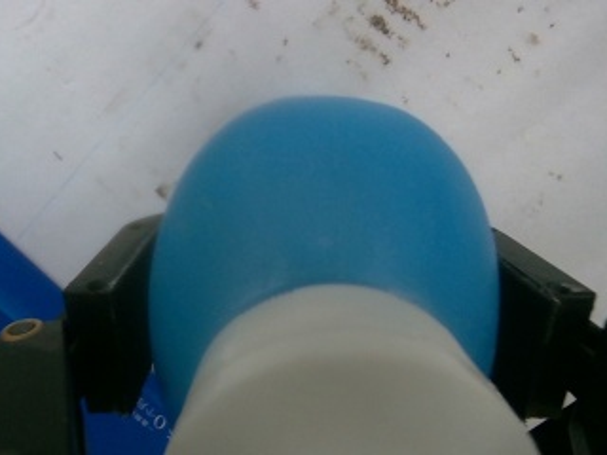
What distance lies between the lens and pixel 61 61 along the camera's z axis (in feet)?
0.635

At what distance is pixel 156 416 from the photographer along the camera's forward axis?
21.8 cm

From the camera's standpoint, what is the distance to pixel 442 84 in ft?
0.676

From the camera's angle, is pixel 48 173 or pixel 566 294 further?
pixel 48 173

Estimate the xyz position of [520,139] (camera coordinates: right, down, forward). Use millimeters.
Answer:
(107, -44, 215)

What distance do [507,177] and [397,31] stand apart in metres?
0.092

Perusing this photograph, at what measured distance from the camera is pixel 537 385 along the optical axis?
0.264 feet

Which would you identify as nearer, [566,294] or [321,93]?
[566,294]

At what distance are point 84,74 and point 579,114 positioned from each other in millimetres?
245

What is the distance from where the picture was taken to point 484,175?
0.218 meters

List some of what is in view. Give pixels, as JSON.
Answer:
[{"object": "bottle", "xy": [319, 218]}]

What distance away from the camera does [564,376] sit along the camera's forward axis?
8.0 cm

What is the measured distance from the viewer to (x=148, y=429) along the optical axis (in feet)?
0.683

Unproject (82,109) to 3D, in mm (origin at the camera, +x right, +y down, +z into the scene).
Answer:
(-113, -61, 200)

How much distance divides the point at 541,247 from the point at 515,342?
168 millimetres

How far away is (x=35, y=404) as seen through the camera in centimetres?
5.1
